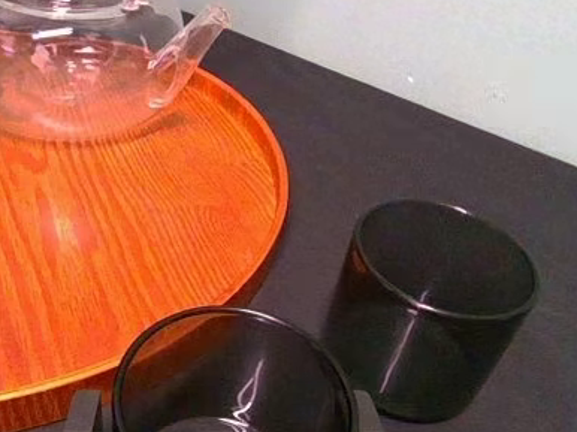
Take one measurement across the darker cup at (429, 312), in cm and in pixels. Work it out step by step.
Physical size: about 6.1 cm
Edge pixels: (345, 262), (500, 356)
Size in pixels = sqrt((500 - 345)^2 + (356 - 262)^2) = 181 px
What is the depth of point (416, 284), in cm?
25.6
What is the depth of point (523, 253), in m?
0.213
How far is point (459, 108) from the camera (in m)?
0.430
